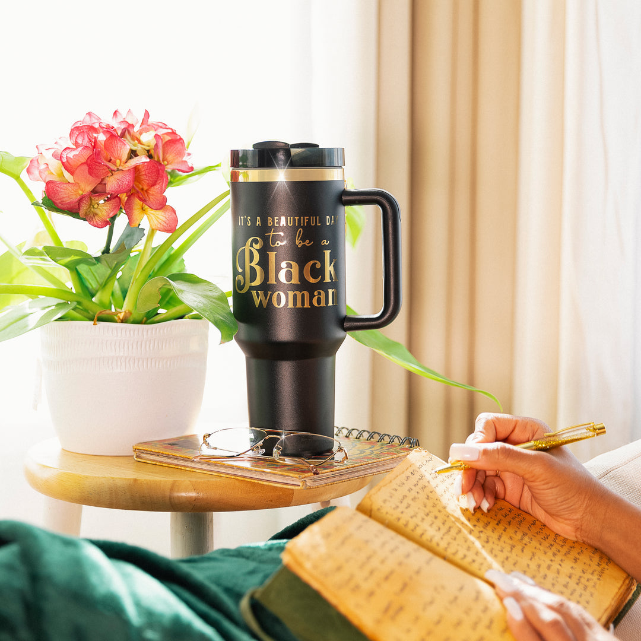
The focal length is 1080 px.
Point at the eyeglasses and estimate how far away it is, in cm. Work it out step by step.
Position in the image: (272, 447)
Edge pixels: (203, 441), (346, 453)
Size in pixels = √((346 − 203)² + (453 − 441)²) = 144 px
Actual size ≈ 12.1 cm
Distance = focal length × actual size / size in pixels = 1080 × 12.1 / 144 = 90.8 cm
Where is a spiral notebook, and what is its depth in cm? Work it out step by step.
Position in the image: (285, 473)
Edge pixels: (137, 460), (418, 447)
Size in pixels = √((418 − 137)² + (460 − 447)²) = 281 px
Actual size ≈ 23.4 cm
Distance = focal length × actual size / size in pixels = 1080 × 23.4 / 281 = 89.9 cm
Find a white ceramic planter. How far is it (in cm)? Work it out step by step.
Position in the image: (122, 382)
Edge pixels: (45, 392), (206, 368)
Size in pixels = √((206 − 45)² + (392 − 368)²) = 163 px
Actual size ≈ 14.1 cm
Distance = focal length × actual size / size in pixels = 1080 × 14.1 / 163 = 93.4 cm
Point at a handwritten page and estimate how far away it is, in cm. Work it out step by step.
Position in the image: (491, 536)
Edge pixels: (376, 486), (628, 596)
Size in pixels = √((628 − 376)² + (596 − 486)²) = 275 px
Actual size ≈ 19.0 cm
Distance = focal length × actual size / size in pixels = 1080 × 19.0 / 275 = 74.6 cm
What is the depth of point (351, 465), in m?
0.88
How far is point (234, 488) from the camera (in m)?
0.87
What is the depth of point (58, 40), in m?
1.23
